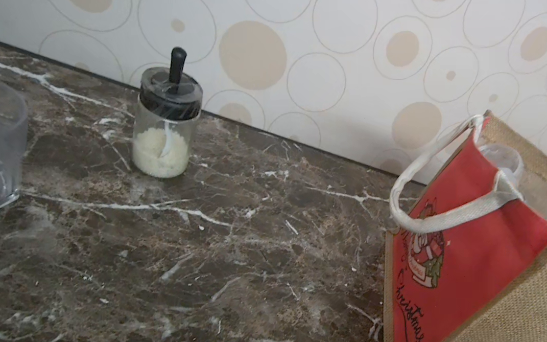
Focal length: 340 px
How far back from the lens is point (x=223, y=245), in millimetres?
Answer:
Point (x=223, y=245) sits about 429 millimetres away.
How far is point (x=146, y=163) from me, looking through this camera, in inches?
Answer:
Point (x=146, y=163) sits about 18.1 inches away.
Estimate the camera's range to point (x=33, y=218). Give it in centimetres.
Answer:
That's 38.9 centimetres.
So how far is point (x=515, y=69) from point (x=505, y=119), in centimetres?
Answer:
approx 10.7 centimetres
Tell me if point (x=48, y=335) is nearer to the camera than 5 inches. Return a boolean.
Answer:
false
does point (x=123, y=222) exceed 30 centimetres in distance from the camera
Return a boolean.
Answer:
true
